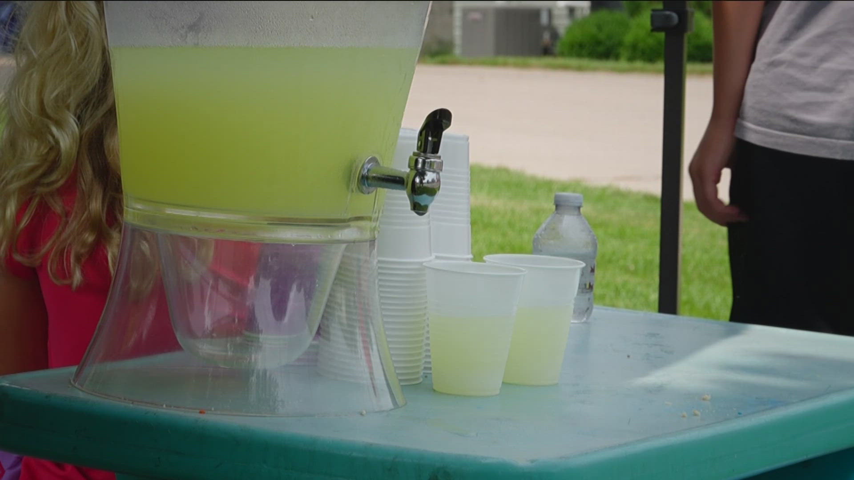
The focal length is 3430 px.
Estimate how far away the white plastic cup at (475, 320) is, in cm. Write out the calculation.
Edges: (477, 261), (477, 397)
Real span ≈ 8.6 cm
Span in pixels = 397 − 261 = 136 px
Depth = focal length × real span / span in pixels = 3430 × 8.6 / 136 = 216.9 cm
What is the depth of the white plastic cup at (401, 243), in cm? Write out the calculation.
Edges: (377, 243), (431, 243)
Real span ≈ 3.5 cm
Span in pixels = 431 − 377 = 54 px
Depth = focal length × real span / span in pixels = 3430 × 3.5 / 54 = 222.3 cm
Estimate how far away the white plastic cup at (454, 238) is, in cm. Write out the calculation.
Edges: (431, 240), (471, 240)
Real span ≈ 2.6 cm
Span in pixels = 471 − 431 = 40 px
Depth = focal length × real span / span in pixels = 3430 × 2.6 / 40 = 222.9 cm
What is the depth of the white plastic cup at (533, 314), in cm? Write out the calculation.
Edges: (533, 254), (533, 386)
Real span ≈ 8.6 cm
Span in pixels = 386 − 254 = 132 px
Depth = focal length × real span / span in pixels = 3430 × 8.6 / 132 = 223.5 cm
